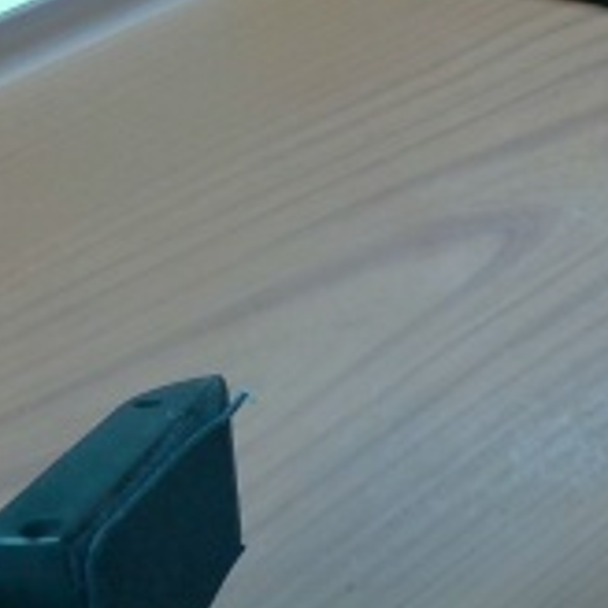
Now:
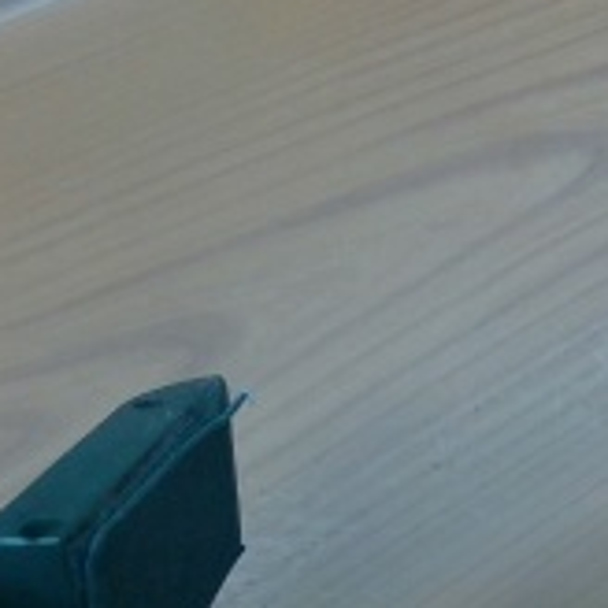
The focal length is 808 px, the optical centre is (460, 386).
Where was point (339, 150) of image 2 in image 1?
[244, 249]
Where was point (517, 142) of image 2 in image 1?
[425, 229]
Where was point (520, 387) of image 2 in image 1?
[434, 495]
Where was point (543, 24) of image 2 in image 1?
[449, 101]
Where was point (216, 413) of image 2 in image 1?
on the gripper
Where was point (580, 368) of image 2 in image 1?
[495, 471]
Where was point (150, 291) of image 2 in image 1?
[51, 415]
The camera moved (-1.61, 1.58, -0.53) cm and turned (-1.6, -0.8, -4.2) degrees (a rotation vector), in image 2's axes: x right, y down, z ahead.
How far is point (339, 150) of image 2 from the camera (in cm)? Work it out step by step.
Same point in image 1: (244, 249)
Lens distortion: small
Corrected for the turn = (244, 249) rotated by (1.6, 0.8, 4.2) degrees = (266, 211)
Parallax in x = 266 − 339 = -73 px
Pixels from centre = 266 − 460 = -194 px
Depth = (focal length × move right − pixels from centre × move ahead) / parallax = (808 × (-1.61) − (-194) × (-0.53)) / (-73) = (-1300.88 − 102.82) / (-73) = -1403.7 / (-73) = 19.2 cm
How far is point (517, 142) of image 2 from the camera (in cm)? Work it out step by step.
Same point in image 1: (425, 229)
Lens distortion: small
Corrected for the turn = (425, 229) rotated by (1.6, 0.8, 4.2) degrees = (449, 204)
Parallax in x = 449 − 517 = -68 px
Pixels from centre = 449 − 460 = -11 px
Depth = (focal length × move right − pixels from centre × move ahead) / parallax = (808 × (-1.61) − (-11) × (-0.53)) / (-68) = (-1300.88 − 5.83) / (-68) = -1306.71 / (-68) = 19.2 cm
